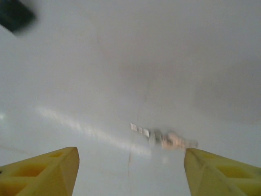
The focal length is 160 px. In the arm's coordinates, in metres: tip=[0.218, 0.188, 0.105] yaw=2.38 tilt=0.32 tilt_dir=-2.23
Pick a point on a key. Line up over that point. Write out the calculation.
Key: at (164, 138)
Where the gripper would land: (134, 115)
Offset right in the image ≈ 0.035 m
Offset up in the image ≈ -0.027 m
Image right, in the arm's axes = (cos(yaw), sin(yaw)) = (cos(2.38), sin(2.38)) = (-0.724, 0.690)
Image up, in the arm's axes = (-sin(yaw), cos(yaw)) = (-0.690, -0.724)
Move = offset right · image right + offset up · image up = 0.035 · (-0.724, 0.690) + (-0.027) · (-0.690, -0.724) = (-0.007, 0.044) m
Target = tip + move = (0.218, 0.188) + (-0.007, 0.044) = (0.211, 0.232) m
Distance to move = √((-0.007)² + 0.044²) = 0.045 m
Lined up already (within 0.02 m)? 0.045 ≥ 0.02, so no
